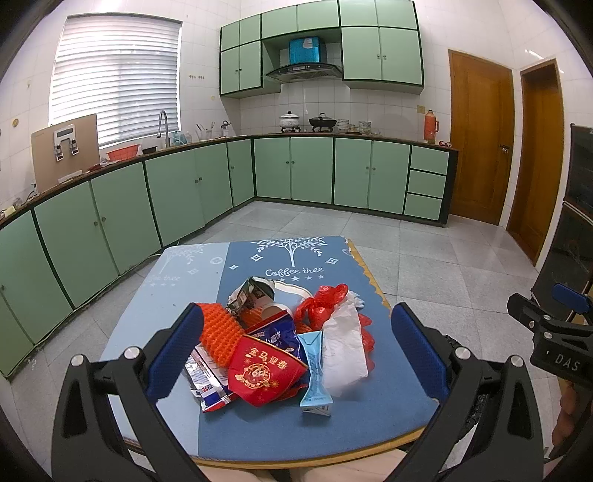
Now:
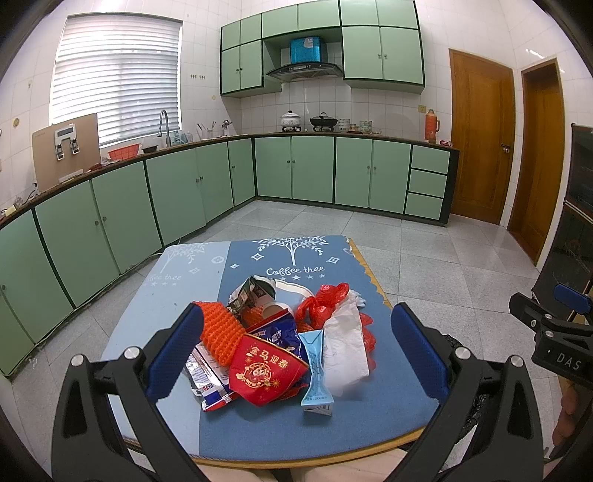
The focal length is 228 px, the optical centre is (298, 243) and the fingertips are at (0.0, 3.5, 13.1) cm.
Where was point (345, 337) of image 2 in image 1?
[344, 337]
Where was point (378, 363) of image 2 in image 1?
[377, 363]
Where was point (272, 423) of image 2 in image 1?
[271, 424]
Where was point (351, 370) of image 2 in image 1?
[349, 371]
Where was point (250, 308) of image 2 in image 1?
[249, 309]
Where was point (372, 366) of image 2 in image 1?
[371, 366]
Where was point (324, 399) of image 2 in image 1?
[322, 399]
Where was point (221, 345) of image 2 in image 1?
[220, 346]
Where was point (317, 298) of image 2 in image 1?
[316, 299]
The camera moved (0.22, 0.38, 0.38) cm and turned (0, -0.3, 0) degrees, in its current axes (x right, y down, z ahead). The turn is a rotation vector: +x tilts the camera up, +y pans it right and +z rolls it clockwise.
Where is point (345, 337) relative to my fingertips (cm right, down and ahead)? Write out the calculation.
Match in image 1: (344, 337)
Lens distortion: small
Without the rotation = (344, 337) rotated by (0, 0.3, 0) degrees = (345, 337)
Parallax in x = 345 - 345 = 0 px, too small to triangulate
Depth: about 28.5 cm
Right of the camera: about 6.4 cm
Down from the camera: about 12.7 cm
From the fingertips = (right, down, depth) - fingertips = (6.4, 12.7, 28.5) - (0.0, 3.5, 13.1) = (6.4, 9.2, 15.4) cm
Between the fingers? no
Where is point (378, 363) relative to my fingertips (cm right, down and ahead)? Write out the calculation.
Match in image 1: (377, 363)
Lens distortion: too large to triangulate
Depth: about 29.5 cm
Right of the camera: about 12.2 cm
Down from the camera: about 18.1 cm
From the fingertips = (right, down, depth) - fingertips = (12.2, 18.1, 29.5) - (0.0, 3.5, 13.1) = (12.2, 14.6, 16.4) cm
Between the fingers? no
